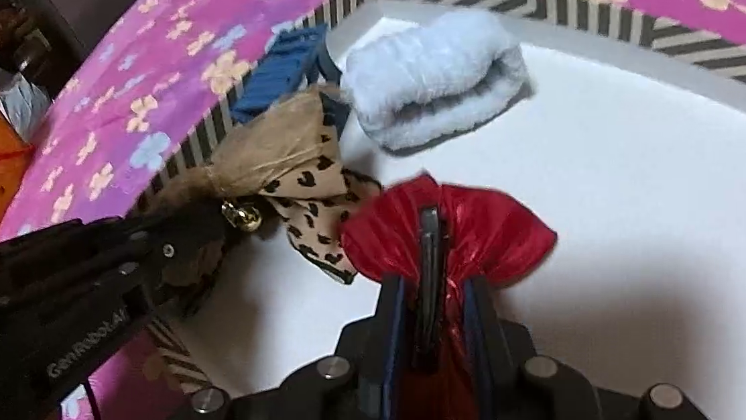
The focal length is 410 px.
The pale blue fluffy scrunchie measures 0.08 m across.
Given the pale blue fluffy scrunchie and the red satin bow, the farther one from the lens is the pale blue fluffy scrunchie.
